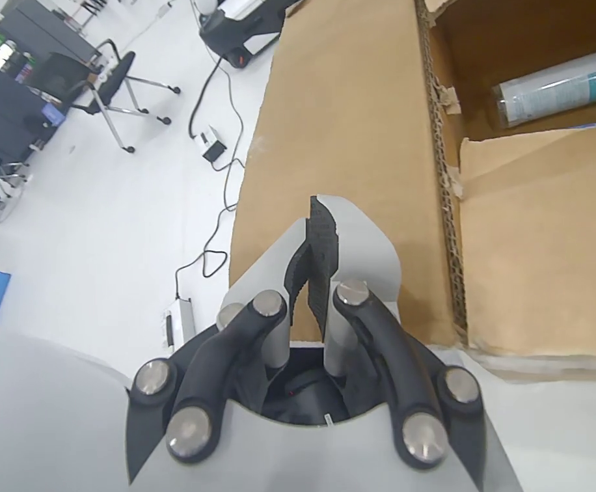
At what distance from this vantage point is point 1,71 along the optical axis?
3505 mm

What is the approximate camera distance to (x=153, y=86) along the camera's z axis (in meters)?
2.669

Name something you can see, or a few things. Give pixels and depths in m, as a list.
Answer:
- spray bottle [578,82]: 0.207 m

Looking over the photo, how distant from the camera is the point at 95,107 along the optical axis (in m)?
2.097

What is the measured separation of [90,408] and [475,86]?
0.474 metres

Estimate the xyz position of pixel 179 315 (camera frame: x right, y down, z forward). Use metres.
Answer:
(-0.482, 0.277, 1.287)

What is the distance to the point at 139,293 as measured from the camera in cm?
163.6

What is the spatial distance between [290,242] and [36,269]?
3.258 metres

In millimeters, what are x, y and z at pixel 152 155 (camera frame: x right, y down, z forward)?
(-1047, -641, 2201)

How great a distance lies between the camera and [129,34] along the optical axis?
12.142ft

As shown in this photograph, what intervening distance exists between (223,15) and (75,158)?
2352 millimetres

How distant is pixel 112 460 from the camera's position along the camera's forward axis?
0.302 m

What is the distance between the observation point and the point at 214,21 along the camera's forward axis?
5.759ft

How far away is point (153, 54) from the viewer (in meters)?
3.081

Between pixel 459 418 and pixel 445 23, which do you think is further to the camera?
pixel 445 23

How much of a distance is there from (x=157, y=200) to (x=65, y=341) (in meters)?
0.975

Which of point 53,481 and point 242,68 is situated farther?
point 242,68
